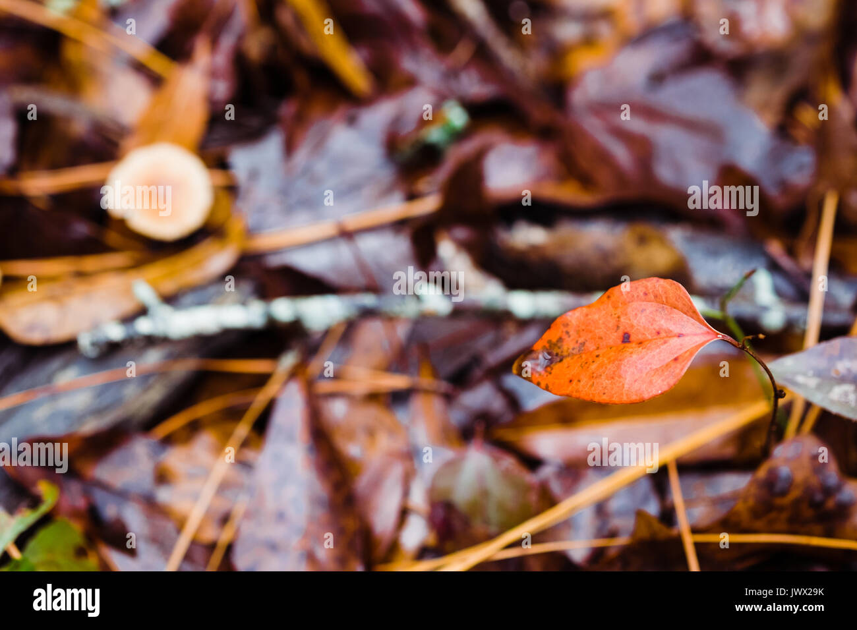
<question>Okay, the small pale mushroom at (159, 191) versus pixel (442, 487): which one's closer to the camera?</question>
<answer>pixel (442, 487)</answer>
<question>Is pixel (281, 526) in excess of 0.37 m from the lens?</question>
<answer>no</answer>
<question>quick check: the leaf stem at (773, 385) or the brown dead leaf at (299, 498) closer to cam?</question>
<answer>the leaf stem</answer>
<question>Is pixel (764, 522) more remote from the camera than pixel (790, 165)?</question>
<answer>no</answer>
